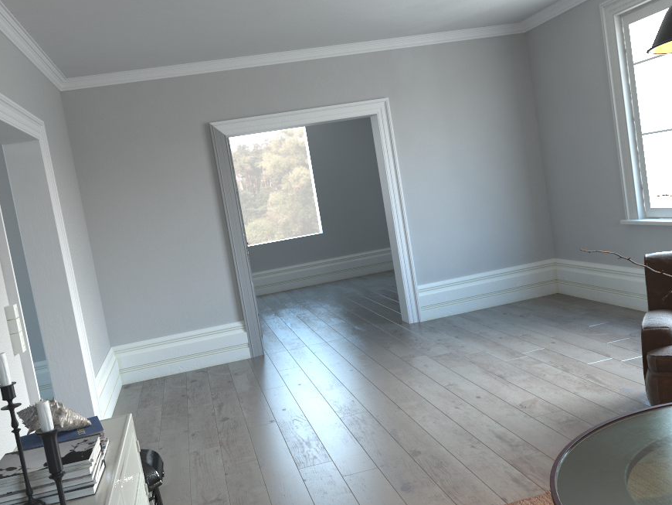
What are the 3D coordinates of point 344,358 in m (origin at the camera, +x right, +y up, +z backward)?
(0.07, -0.90, -5.83)

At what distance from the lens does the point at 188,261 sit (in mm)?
6268

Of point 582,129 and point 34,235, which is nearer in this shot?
point 34,235

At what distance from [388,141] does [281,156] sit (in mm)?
6414

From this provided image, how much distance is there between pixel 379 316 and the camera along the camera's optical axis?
735 cm

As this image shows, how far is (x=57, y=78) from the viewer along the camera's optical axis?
5.66 meters

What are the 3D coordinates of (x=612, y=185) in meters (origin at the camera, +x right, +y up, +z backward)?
(2.39, 0.58, -5.95)

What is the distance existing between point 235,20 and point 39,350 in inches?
132

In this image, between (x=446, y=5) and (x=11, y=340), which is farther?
(x=446, y=5)

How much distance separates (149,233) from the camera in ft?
20.3

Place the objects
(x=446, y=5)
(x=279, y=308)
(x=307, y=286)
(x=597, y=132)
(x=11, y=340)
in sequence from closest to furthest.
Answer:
(x=11, y=340), (x=446, y=5), (x=597, y=132), (x=279, y=308), (x=307, y=286)

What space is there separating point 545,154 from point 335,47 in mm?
2362

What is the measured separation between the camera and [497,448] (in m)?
3.52

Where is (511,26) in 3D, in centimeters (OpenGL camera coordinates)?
(173, 223, -678)

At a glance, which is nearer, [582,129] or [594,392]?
[594,392]

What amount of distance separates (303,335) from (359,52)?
2.85 metres

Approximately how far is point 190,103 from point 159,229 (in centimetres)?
118

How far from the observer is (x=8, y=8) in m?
3.86

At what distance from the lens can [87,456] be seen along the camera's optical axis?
5.91ft

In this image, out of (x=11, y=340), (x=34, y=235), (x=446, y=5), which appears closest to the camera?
(x=11, y=340)

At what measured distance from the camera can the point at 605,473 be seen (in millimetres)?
2033

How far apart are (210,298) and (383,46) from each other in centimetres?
289

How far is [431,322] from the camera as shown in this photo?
664 cm
